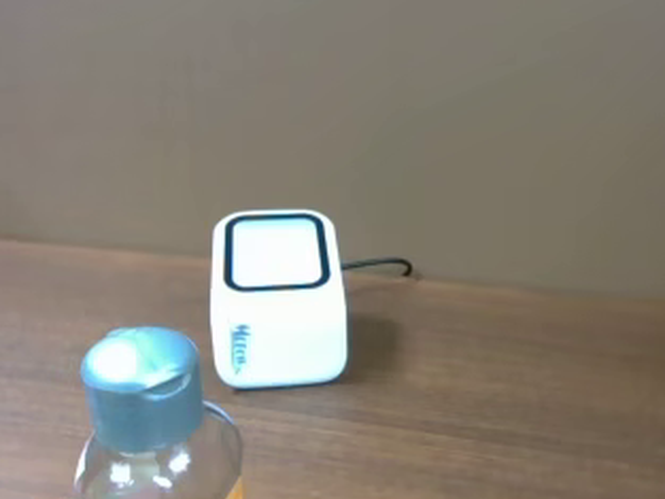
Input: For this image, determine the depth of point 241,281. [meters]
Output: 0.478
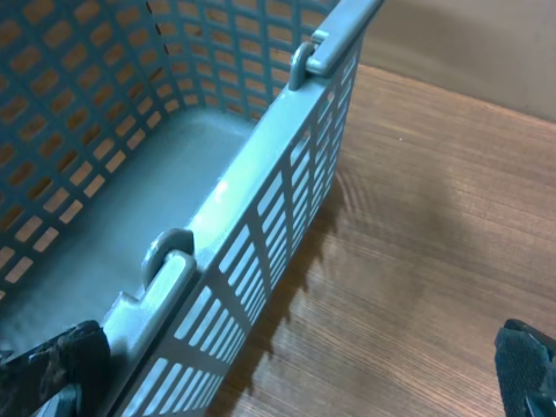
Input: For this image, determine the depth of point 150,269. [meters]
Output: 0.111
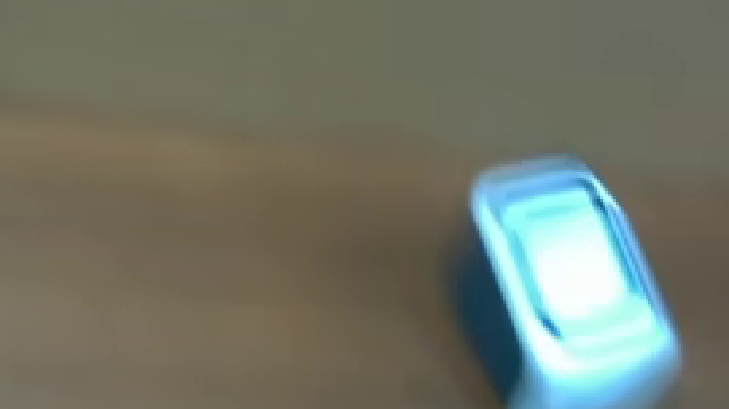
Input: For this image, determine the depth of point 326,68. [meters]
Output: 0.574
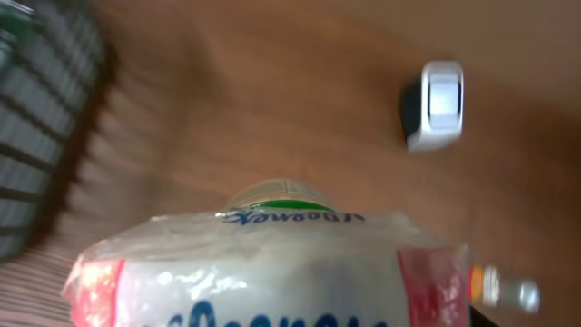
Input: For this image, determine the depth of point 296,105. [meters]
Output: 0.491
